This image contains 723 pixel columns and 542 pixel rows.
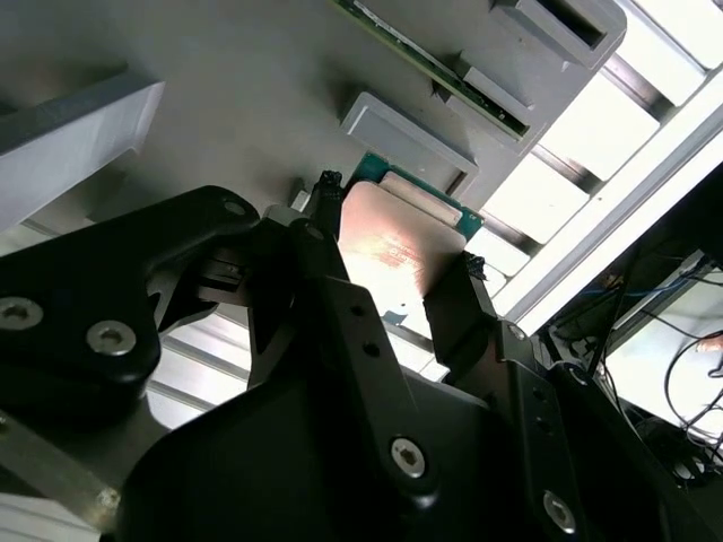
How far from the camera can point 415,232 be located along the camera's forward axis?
0.464ft

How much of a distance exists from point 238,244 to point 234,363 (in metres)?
0.185

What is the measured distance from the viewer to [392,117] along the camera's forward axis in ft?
0.564

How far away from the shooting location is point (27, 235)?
222 millimetres

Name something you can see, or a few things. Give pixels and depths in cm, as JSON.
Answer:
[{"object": "cpu", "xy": [394, 243], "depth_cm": 14.4}, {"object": "grey fixture plate", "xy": [250, 103], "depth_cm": 18.0}]

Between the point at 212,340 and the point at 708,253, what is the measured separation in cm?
97.6

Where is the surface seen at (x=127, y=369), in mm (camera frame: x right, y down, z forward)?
(-32, 14, 61)

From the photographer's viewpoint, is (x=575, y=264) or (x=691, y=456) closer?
(x=575, y=264)

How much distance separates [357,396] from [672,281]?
110.2 centimetres

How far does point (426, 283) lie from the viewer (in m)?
0.153

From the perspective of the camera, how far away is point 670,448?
1.543m

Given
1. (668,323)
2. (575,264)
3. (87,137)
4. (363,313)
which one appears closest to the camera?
(363,313)

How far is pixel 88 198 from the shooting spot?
0.204 m

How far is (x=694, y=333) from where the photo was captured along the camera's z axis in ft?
3.816

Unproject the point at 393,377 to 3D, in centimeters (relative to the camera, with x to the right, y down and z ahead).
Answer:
(0.6, 1.8, 7.5)

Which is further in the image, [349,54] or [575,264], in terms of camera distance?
[575,264]

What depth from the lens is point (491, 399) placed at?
95 mm

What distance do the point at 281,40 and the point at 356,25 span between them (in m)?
0.029
